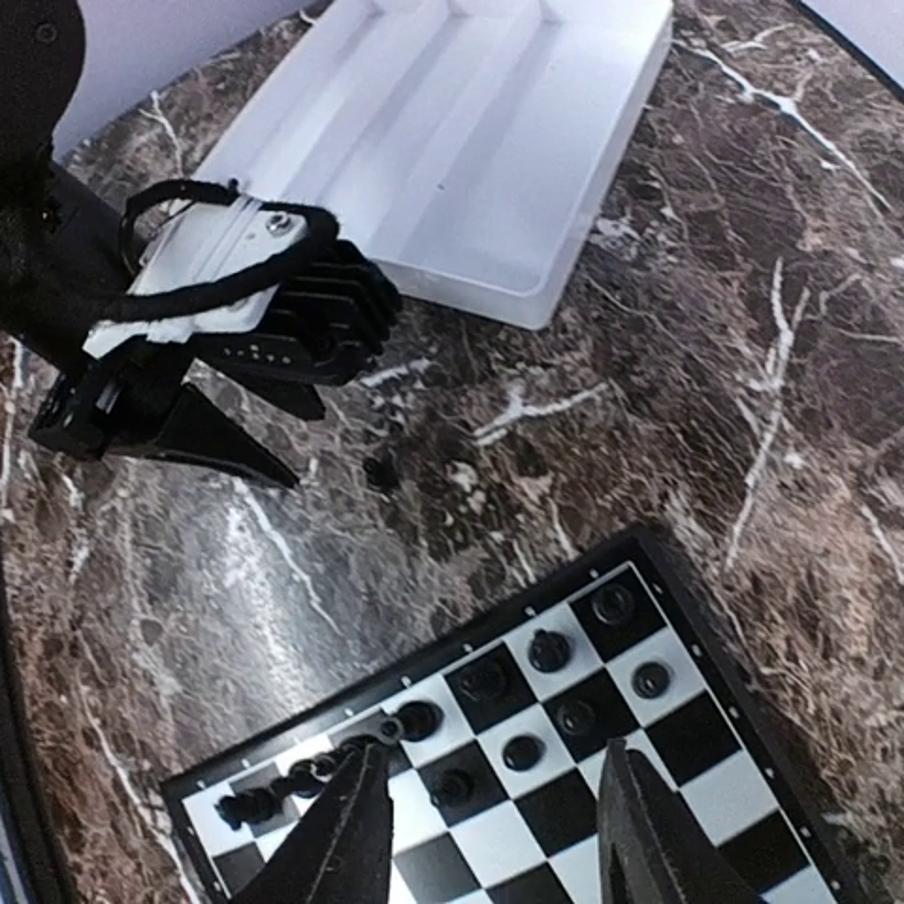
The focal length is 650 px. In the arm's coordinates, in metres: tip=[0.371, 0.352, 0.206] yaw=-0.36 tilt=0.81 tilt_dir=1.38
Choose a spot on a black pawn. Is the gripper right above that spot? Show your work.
Black pawn: pixel (550, 650)
Where the gripper would land: (567, 716)
Offset right in the image ≈ -0.006 m
Offset up in the image ≈ 0.029 m
Image right, in the arm's axes = (cos(yaw), sin(yaw)) = (cos(-0.36), sin(-0.36)) = (0.936, -0.352)
Image up, in the arm's axes = (-sin(yaw), cos(yaw)) = (0.352, 0.936)
Move = offset right × image right + offset up × image up = -0.006 × (0.936, -0.352) + 0.029 × (0.352, 0.936) = (0.005, 0.029) m
New position = tip + move = (0.371, 0.352) + (0.005, 0.029) = (0.376, 0.381) m
Distance to move = √(0.005² + 0.029²) = 0.029 m
Lined up (within 0.02 m)? 0.029 ≥ 0.02, so no
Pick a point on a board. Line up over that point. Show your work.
Board: pixel (516, 842)
Where the gripper would land: (567, 716)
Offset right in the image ≈ -0.023 m
Offset up in the image ≈ -0.057 m
Image right, in the arm's axes = (cos(yaw), sin(yaw)) = (cos(-0.36), sin(-0.36)) = (0.936, -0.352)
Image up, in the arm's axes = (-sin(yaw), cos(yaw)) = (0.352, 0.936)
Move = offset right × image right + offset up × image up = -0.023 × (0.936, -0.352) + (-0.057) × (0.352, 0.936) = (-0.042, -0.045) m
New position = tip + move = (0.371, 0.352) + (-0.042, -0.045) = (0.329, 0.307) m
Distance to move = √((-0.042)² + (-0.045)²) = 0.062 m
Lined up before moving (within 0.02 m)? 0.062 ≥ 0.02, so no
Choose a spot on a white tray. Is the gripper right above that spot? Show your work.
White tray: pixel (462, 127)
Where the gripper would land: (567, 716)
Offset right in the image ≈ -0.053 m
Offset up in the image ≈ 0.350 m
Image right, in the arm's axes = (cos(yaw), sin(yaw)) = (cos(-0.36), sin(-0.36)) = (0.936, -0.352)
Image up, in the arm's axes = (-sin(yaw), cos(yaw)) = (0.352, 0.936)
Move = offset right × image right + offset up × image up = -0.053 × (0.936, -0.352) + 0.350 × (0.352, 0.936) = (0.074, 0.346) m
New position = tip + move = (0.371, 0.352) + (0.074, 0.346) = (0.445, 0.698) m
Distance to move = √(0.074² + 0.346²) = 0.354 m
Lined up (within 0.02 m)? 0.354 ≥ 0.02, so no
